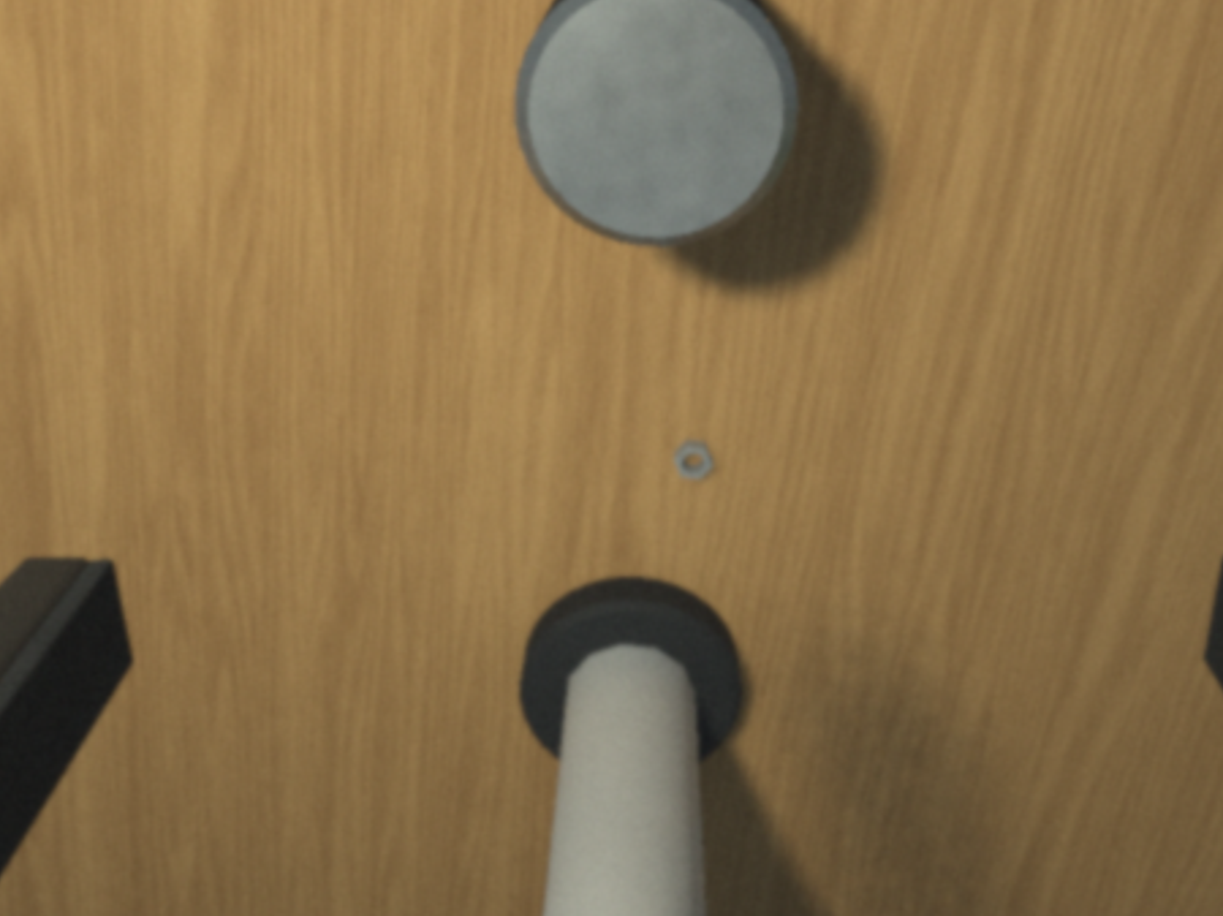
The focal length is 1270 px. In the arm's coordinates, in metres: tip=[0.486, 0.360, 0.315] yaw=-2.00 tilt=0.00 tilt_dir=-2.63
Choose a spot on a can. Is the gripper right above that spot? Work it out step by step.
Can: at (656, 93)
Spot straight below the gripper: (660, 114)
Gap right in the picture ~ -0.001 m
Gap up in the picture ~ 0.006 m
Picture right, in the arm's axes = (cos(yaw), sin(yaw)) = (cos(-2.00), sin(-2.00)) = (-0.416, -0.909)
Picture up, in the arm's axes = (-sin(yaw), cos(yaw)) = (0.909, -0.416)
Move = gap right * picture right + gap up * picture up = -0.001 * (-0.416, -0.909) + 0.006 * (0.909, -0.416) = (0.006, -0.002) m
New position = tip + move = (0.486, 0.360) + (0.006, -0.002) = (0.492, 0.358) m
Length of the move = sqrt(0.006**2 + (-0.002)**2) = 0.006 m
Lined up (within 0.02 m)? 0.006 < 0.02, so yes
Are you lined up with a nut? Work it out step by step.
Nut: at (691, 449)
Spot straight below the gripper: (660, 114)
Gap right in the picture ~ 0.012 m
Gap up in the picture ~ -0.151 m
Picture right, in the arm's axes = (cos(yaw), sin(yaw)) = (cos(-2.00), sin(-2.00)) = (-0.416, -0.909)
Picture up, in the arm's axes = (-sin(yaw), cos(yaw)) = (0.909, -0.416)
Move = gap right * picture right + gap up * picture up = 0.012 * (-0.416, -0.909) + (-0.151) * (0.909, -0.416) = (-0.142, 0.052) m
New position = tip + move = (0.486, 0.360) + (-0.142, 0.052) = (0.344, 0.412) m
Length of the move = sqrt((-0.142)**2 + 0.052**2) = 0.151 m
Lined up (within 0.02 m)? 0.151 >= 0.02, so no
